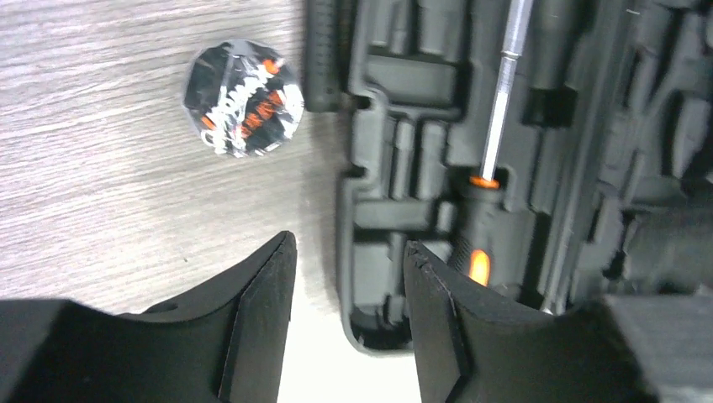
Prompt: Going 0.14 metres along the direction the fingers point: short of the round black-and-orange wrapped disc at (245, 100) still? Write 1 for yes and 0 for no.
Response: 0

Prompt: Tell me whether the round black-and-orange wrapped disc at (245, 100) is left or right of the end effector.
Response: left

